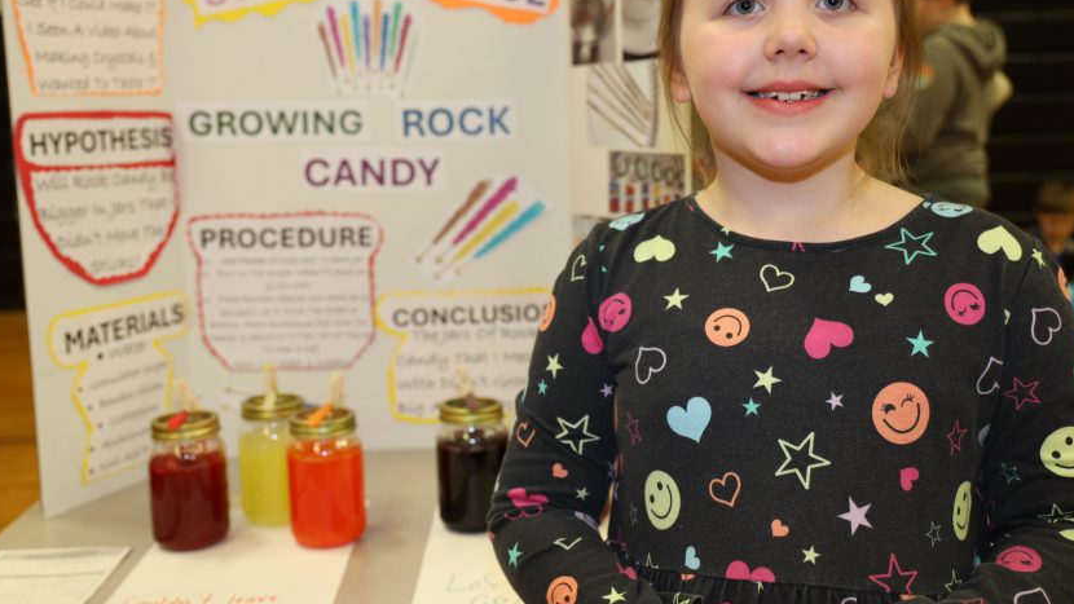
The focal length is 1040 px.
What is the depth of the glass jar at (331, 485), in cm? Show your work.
Edge pixels: (323, 404), (331, 549)
Actual size ≈ 19.8 cm
Apparent size = √((331 − 323)² + (549 − 404)²) = 145 px
Depth = focal length × actual size / apparent size = 1040 × 19.8 / 145 = 142.0 cm
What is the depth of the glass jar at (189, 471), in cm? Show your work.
Edge pixels: (185, 408), (191, 551)
Actual size ≈ 19.5 cm
Apparent size = √((191 − 185)² + (551 − 408)²) = 143 px
Depth = focal length × actual size / apparent size = 1040 × 19.5 / 143 = 141.8 cm
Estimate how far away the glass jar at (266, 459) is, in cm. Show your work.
Edge pixels: (278, 392), (261, 527)
Actual size ≈ 19.7 cm
Apparent size = √((278 − 261)² + (527 − 392)²) = 136 px
Depth = focal length × actual size / apparent size = 1040 × 19.7 / 136 = 150.6 cm
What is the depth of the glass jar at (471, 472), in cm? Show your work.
Edge pixels: (475, 394), (463, 534)
Actual size ≈ 19.5 cm
Apparent size = √((475 − 463)² + (534 − 394)²) = 141 px
Depth = focal length × actual size / apparent size = 1040 × 19.5 / 141 = 143.8 cm
